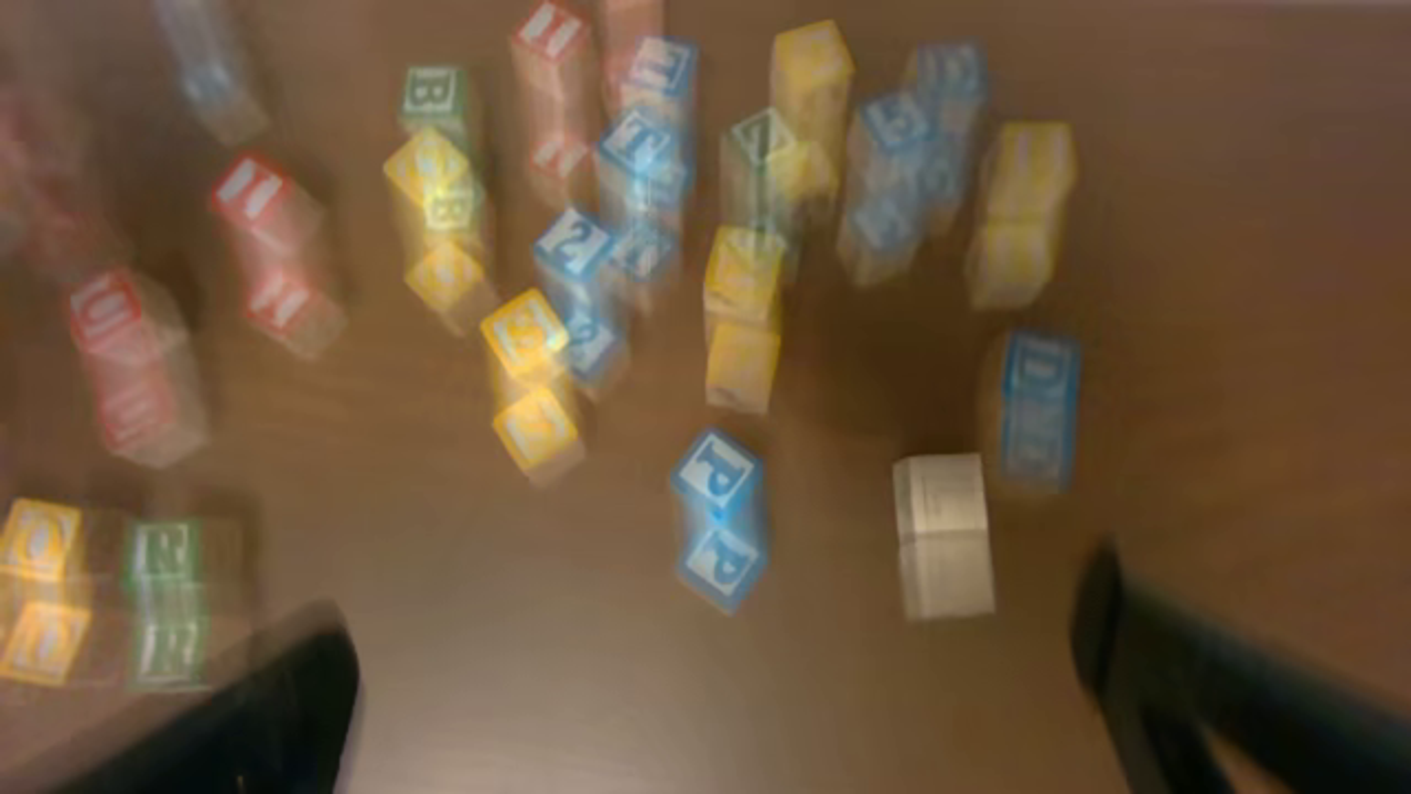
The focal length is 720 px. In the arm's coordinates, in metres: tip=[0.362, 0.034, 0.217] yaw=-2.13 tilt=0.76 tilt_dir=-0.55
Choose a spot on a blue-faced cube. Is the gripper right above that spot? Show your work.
Blue-faced cube: pixel (576, 243)
Where the gripper would land: (705, 643)
Offset right in the picture ≈ -0.066 m
Offset up in the picture ≈ 0.191 m
Picture right, in the arm's axes = (cos(yaw), sin(yaw)) = (cos(-2.13), sin(-2.13)) = (-0.531, -0.848)
Picture up, in the arm's axes = (-sin(yaw), cos(yaw)) = (0.848, -0.531)
Move = offset right × picture right + offset up × picture up = -0.066 × (-0.531, -0.848) + 0.191 × (0.848, -0.531) = (0.197, -0.045) m
Target = tip + move = (0.362, 0.034) + (0.197, -0.045) = (0.559, -0.011) m
Distance to move = √(0.197² + (-0.045)²) = 0.202 m
Lined up (within 0.02 m)? 0.202 ≥ 0.02, so no
